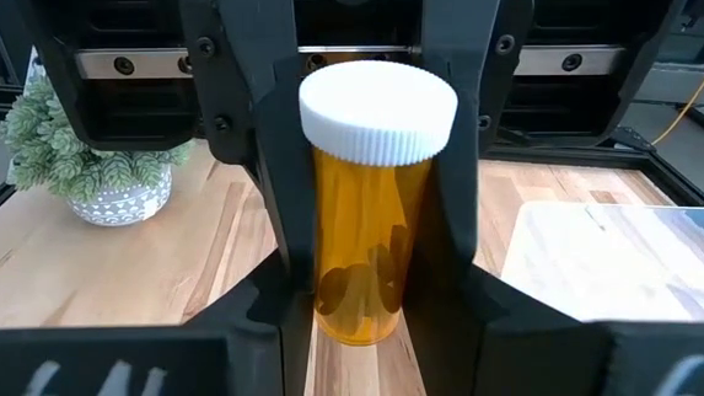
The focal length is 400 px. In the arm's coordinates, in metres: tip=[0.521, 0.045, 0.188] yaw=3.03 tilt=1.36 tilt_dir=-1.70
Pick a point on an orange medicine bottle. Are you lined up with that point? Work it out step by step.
Orange medicine bottle: pixel (370, 224)
Going straight down, the gripper lands at: (363, 241)
Offset right in the picture ~ -0.004 m
Offset up in the picture ~ -0.023 m, ignoring height (the point only appears above the landing spot because of the viewpoint)
Picture right, in the arm's axes = (cos(yaw), sin(yaw)) = (cos(3.03), sin(3.03)) = (-0.994, 0.111)
Picture up, in the arm's axes = (-sin(yaw), cos(yaw)) = (-0.111, -0.994)
Move = offset right * picture right + offset up * picture up = -0.004 * (-0.994, 0.111) + (-0.023) * (-0.111, -0.994) = (0.007, 0.022) m
Goal = tip + move = (0.521, 0.045) + (0.007, 0.022) = (0.528, 0.067) m
Distance to move = sqrt(0.007**2 + 0.022**2) = 0.023 m
Lined up (within 0.02 m)? 0.023 >= 0.02, so no
